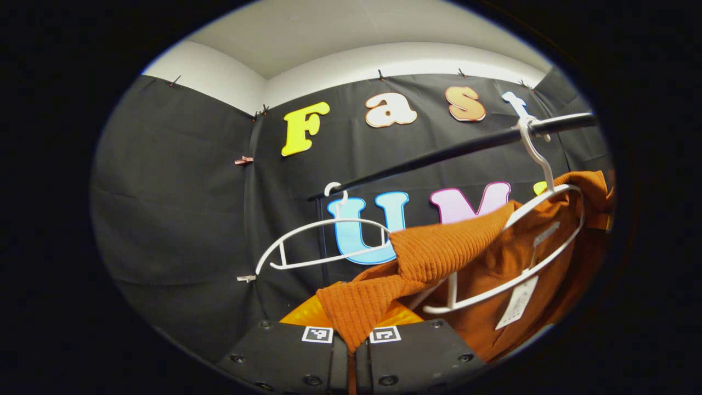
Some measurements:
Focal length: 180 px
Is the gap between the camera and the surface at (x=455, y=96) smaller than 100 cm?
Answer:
Yep.
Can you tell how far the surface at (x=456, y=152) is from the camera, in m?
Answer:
The depth is 0.178 m.
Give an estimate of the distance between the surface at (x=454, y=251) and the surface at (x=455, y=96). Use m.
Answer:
Roughly 0.917 m in a straight line.
